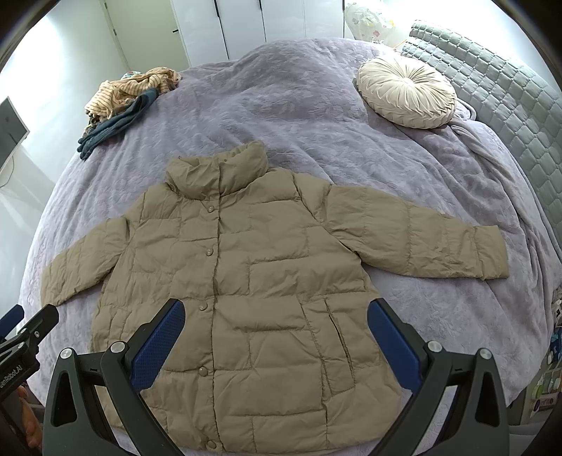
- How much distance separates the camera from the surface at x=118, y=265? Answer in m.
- 0.364 m
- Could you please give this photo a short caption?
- Puffer jacket spread on a bed
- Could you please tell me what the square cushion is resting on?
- The cushion is round; it's on the grey bedding
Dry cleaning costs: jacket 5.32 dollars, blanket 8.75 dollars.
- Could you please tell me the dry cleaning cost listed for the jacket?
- 5.32 dollars
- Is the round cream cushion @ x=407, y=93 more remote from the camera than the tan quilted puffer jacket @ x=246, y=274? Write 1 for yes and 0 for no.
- 1
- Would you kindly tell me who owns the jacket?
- I can't tell from the photo
